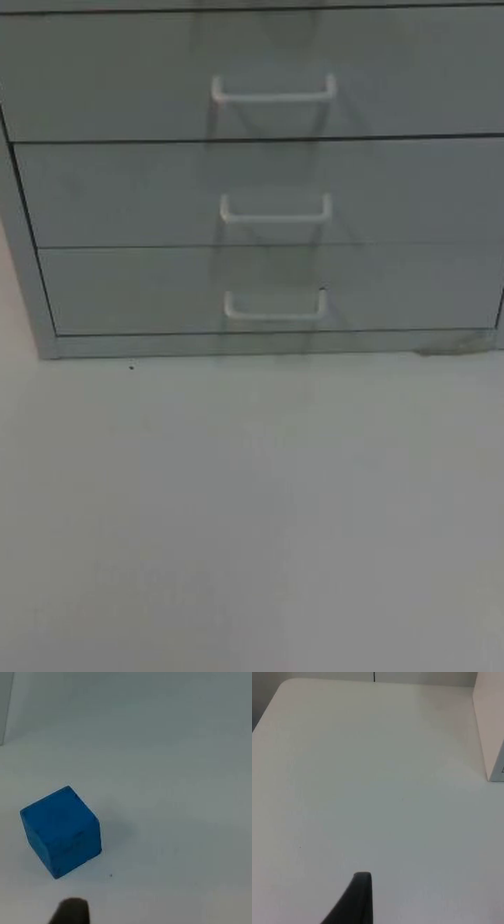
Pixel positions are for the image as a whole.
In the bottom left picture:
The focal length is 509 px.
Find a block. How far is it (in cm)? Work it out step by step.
Position in the image: (61, 830)
Edges: (43, 797), (82, 862)
Span in pixels = sqrt((82 - 43)^2 + (862 - 797)^2) = 76 px
Physical span ≈ 6.7 cm
Depth = focal length * physical span / span in pixels = 509 * 6.7 / 76 = 44.9 cm
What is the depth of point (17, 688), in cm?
61.4
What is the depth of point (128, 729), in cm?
56.2
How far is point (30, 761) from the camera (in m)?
0.537
